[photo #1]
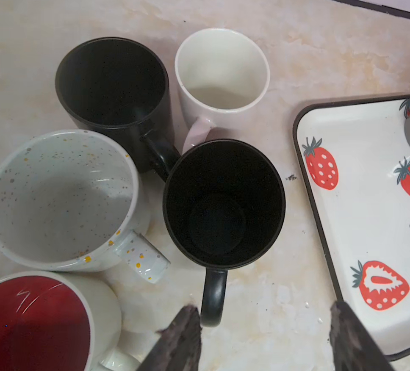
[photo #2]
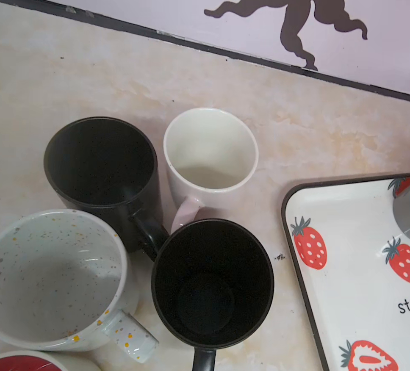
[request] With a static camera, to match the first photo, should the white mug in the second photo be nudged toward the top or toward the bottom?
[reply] toward the top
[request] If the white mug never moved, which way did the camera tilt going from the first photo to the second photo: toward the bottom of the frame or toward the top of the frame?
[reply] toward the top of the frame
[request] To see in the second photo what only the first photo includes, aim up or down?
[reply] down
